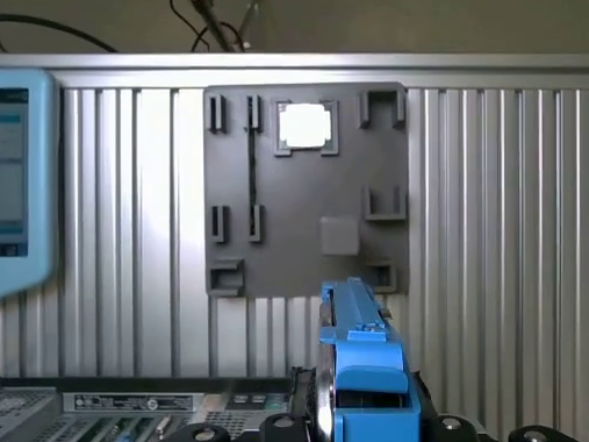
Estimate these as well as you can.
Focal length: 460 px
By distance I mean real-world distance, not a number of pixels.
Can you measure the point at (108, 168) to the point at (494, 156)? about 401 mm
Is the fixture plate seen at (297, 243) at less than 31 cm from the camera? no
